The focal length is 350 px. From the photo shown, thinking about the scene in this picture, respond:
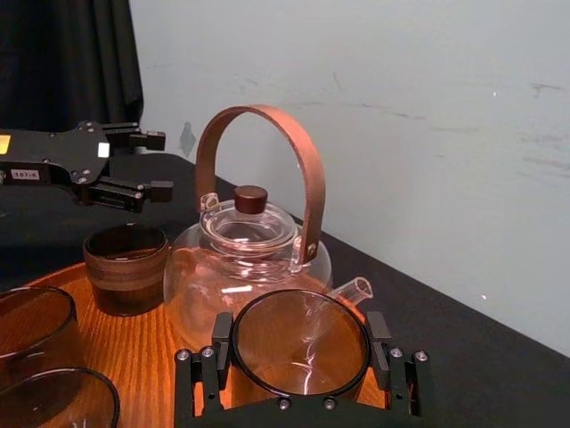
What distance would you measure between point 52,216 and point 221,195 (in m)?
0.254

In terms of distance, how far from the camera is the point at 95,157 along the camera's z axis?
0.998ft

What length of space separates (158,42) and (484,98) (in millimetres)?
729

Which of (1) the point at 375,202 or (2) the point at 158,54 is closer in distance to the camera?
(1) the point at 375,202

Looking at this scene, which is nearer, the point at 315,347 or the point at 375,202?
the point at 315,347

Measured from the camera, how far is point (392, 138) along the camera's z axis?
41.2 cm

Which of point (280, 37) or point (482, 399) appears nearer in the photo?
point (482, 399)

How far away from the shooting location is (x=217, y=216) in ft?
0.958

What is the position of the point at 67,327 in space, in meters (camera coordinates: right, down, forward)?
(-0.141, 0.070, 0.223)

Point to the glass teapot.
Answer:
[248,268]

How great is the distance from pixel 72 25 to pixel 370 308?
94.8cm

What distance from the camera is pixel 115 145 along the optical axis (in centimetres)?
35.1

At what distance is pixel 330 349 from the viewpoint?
18.8cm

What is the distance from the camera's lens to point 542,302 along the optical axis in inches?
13.01

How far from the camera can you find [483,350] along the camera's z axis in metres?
0.316

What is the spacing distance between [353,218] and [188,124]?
0.470 m

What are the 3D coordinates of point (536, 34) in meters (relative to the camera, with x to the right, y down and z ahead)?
(0.210, -0.155, 0.292)

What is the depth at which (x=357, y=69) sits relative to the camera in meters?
0.427
